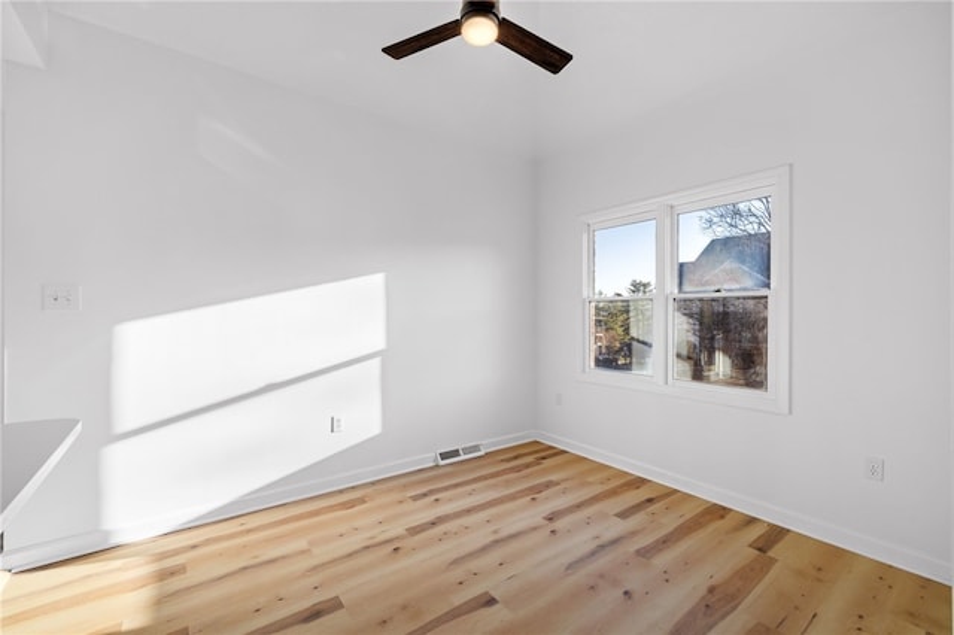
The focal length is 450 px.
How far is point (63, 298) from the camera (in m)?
2.295
